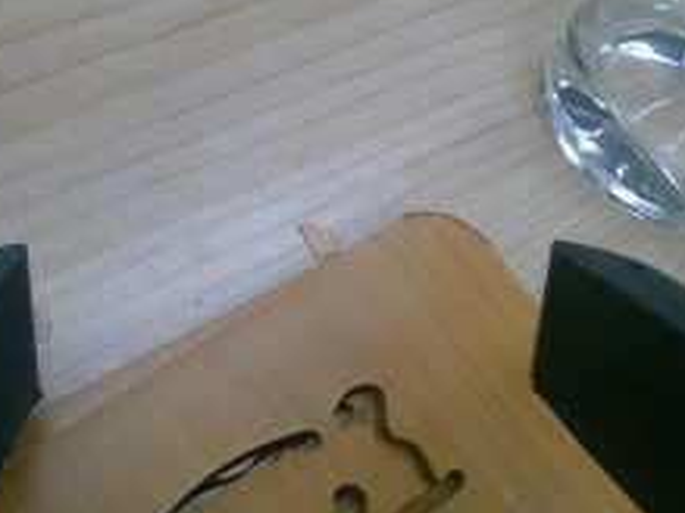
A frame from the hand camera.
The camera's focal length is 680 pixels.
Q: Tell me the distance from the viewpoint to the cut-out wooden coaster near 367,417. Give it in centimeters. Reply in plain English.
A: From where the picture was taken, the cut-out wooden coaster near 367,417 is about 12.3 centimetres away.
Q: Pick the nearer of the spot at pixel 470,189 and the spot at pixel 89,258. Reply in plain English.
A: Between the spot at pixel 89,258 and the spot at pixel 470,189, the nearer to the camera turns out to be the spot at pixel 89,258.
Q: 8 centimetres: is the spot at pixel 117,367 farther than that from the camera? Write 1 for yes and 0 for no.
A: 1
